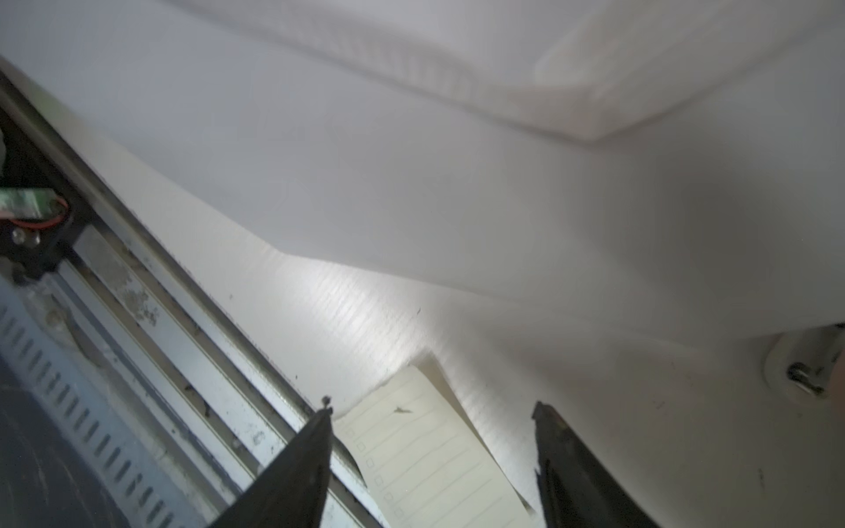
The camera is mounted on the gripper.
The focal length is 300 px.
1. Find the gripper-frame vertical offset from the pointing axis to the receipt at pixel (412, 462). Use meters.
0.091 m down.
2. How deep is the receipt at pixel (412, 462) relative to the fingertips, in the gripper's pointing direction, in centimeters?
Roughly 4.4 cm.
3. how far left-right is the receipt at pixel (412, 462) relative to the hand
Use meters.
0.011 m left.
